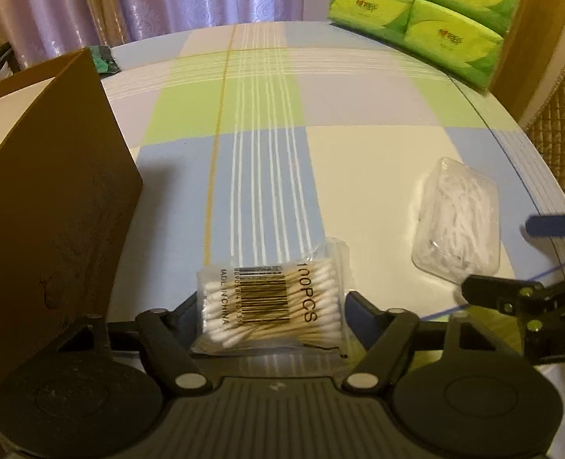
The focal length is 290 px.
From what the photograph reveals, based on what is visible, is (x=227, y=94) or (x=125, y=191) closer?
(x=125, y=191)

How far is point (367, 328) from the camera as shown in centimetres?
10.8

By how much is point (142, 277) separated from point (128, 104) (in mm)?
215

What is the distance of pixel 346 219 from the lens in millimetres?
204

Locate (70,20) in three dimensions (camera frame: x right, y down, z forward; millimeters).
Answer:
(-827, -819, 686)

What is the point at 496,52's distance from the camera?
9.42 inches

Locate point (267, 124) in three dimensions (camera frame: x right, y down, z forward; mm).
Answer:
(-13, -94, 252)

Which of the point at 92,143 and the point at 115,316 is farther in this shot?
the point at 115,316

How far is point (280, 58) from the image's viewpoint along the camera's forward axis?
316mm

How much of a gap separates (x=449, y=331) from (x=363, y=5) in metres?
0.428

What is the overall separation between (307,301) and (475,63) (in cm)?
36.6

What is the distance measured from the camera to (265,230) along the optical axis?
19.9 cm

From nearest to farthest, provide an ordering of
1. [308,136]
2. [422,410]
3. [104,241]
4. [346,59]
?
[422,410]
[104,241]
[308,136]
[346,59]

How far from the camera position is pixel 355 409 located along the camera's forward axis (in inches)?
2.10

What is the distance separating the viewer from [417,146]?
0.794 ft

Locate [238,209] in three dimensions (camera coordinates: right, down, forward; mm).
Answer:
(-31, -15, 208)

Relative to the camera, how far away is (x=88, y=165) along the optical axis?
5.00 inches

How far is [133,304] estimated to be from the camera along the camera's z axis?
16.6cm

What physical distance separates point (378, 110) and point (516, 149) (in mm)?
179

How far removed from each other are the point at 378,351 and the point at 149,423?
0.061 metres

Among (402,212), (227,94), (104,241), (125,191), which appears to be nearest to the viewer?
(104,241)

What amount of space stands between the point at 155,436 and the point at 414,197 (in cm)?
22.4

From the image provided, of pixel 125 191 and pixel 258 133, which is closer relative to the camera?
pixel 125 191
